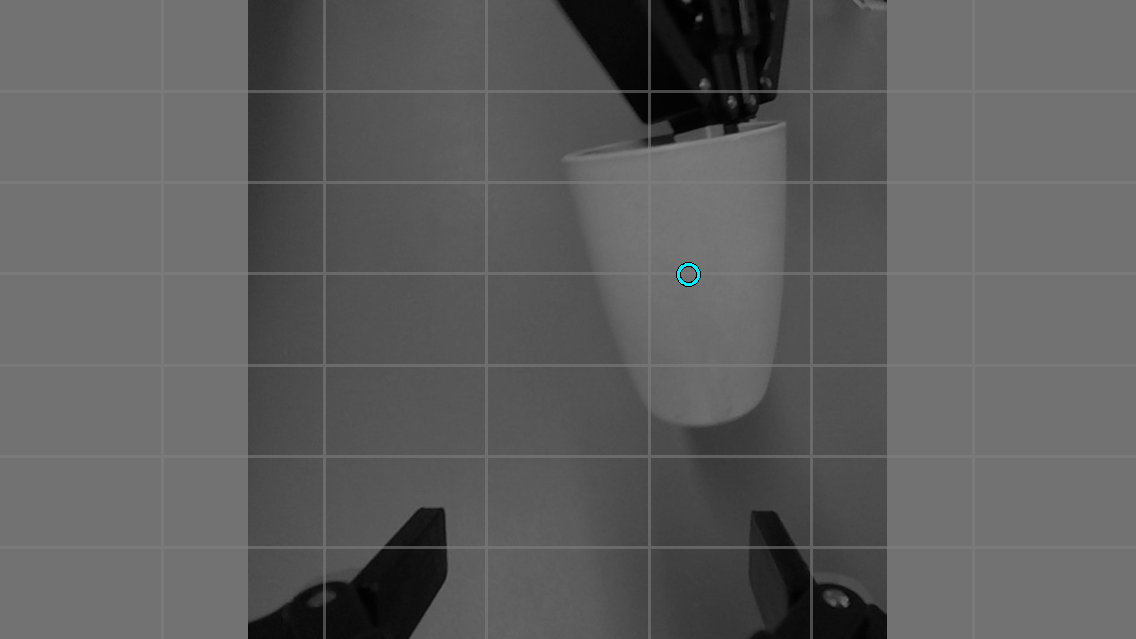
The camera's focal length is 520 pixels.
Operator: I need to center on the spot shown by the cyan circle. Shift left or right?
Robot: right
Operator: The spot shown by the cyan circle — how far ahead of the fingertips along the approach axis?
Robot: approximately 1.5 in
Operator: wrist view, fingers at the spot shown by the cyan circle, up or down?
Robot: up
